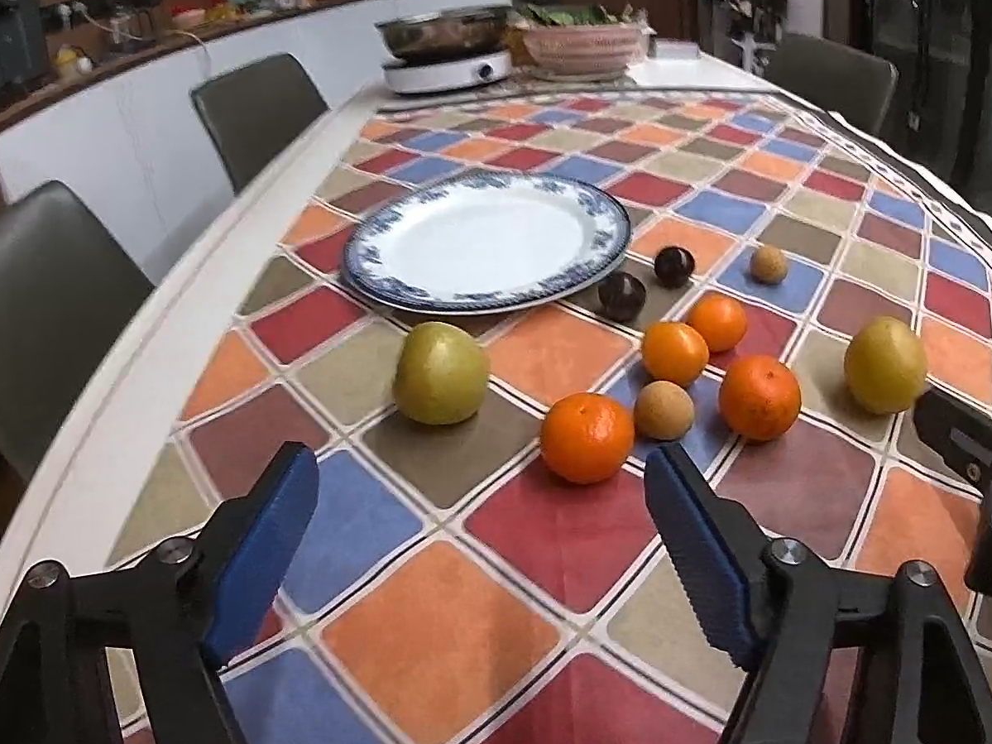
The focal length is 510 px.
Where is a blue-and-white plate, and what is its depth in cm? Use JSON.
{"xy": [479, 240], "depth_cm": 39.0}
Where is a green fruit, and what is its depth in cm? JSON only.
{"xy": [443, 371], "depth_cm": 22.5}
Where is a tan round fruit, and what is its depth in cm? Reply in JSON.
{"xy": [663, 408], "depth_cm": 21.4}
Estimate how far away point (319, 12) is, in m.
1.742
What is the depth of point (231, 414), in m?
0.270
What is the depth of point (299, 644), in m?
0.161
